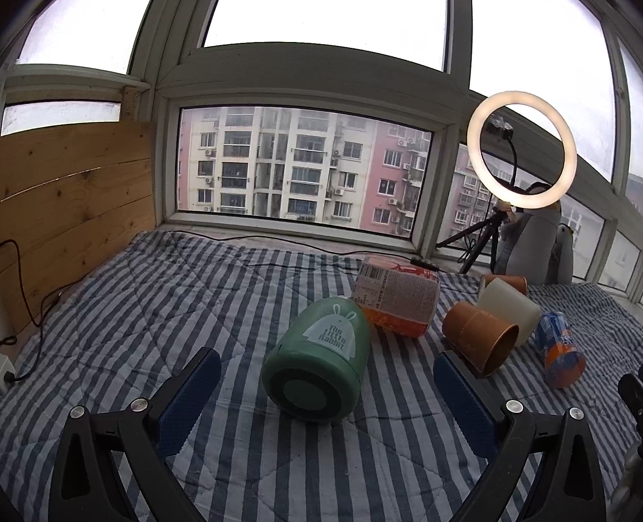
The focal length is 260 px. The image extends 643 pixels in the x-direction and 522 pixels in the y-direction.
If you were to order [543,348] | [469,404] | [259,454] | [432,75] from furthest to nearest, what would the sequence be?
[432,75] > [543,348] > [259,454] > [469,404]

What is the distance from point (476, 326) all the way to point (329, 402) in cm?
19.1

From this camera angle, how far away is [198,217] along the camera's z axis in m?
0.618

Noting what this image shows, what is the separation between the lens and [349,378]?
16.2cm

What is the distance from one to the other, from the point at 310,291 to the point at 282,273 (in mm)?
61

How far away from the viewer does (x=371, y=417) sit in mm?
192

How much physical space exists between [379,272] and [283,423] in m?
0.190

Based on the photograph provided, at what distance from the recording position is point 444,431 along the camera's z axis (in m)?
0.175

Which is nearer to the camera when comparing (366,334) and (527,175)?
(366,334)

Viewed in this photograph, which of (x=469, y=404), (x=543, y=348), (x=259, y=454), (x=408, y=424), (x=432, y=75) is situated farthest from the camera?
(x=432, y=75)

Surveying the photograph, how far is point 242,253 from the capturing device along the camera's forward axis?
447 millimetres

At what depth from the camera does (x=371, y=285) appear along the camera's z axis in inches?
11.18

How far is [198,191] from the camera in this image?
0.615m

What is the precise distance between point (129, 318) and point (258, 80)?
0.505 m

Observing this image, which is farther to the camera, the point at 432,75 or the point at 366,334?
the point at 432,75

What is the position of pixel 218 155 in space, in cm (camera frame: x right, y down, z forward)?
(-25.7, -26.6, 57.7)

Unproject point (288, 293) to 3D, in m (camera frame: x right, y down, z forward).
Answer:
(-0.046, 0.046, 0.362)

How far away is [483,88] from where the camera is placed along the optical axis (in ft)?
1.521

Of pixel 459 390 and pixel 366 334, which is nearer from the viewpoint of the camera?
pixel 459 390

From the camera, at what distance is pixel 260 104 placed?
0.516 metres

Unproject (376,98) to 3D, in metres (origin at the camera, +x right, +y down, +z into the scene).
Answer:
(0.112, -0.343, 0.457)

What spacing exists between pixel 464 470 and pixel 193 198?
29.63 inches

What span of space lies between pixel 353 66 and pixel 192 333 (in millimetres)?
558
